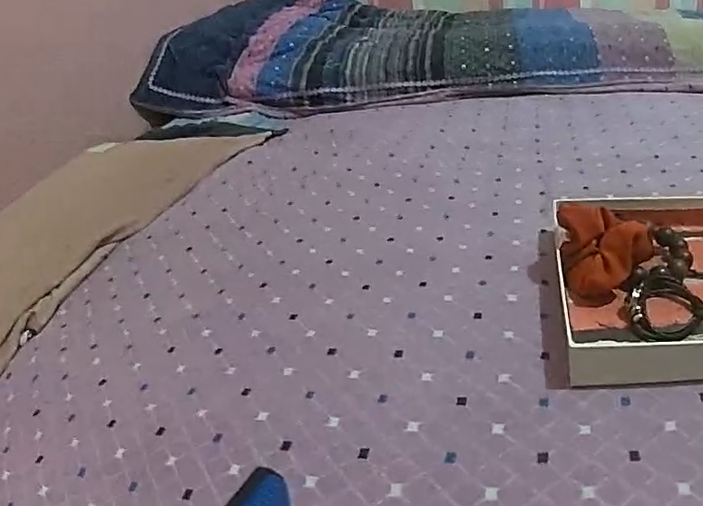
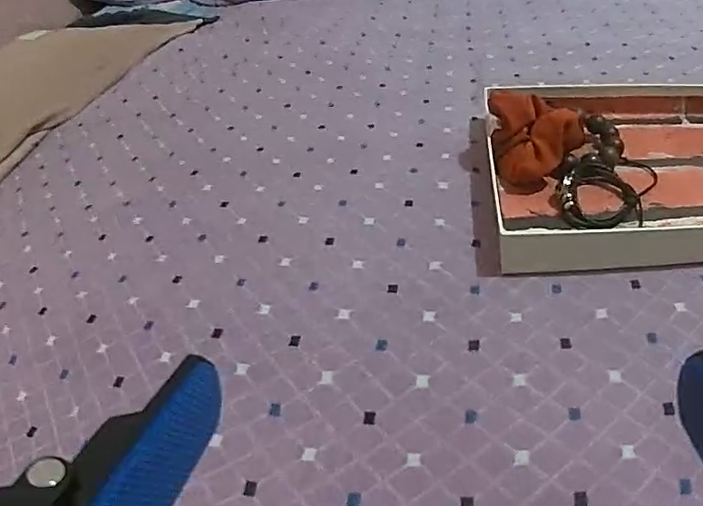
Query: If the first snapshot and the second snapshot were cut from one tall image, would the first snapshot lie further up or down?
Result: up
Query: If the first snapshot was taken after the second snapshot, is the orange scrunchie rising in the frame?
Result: no
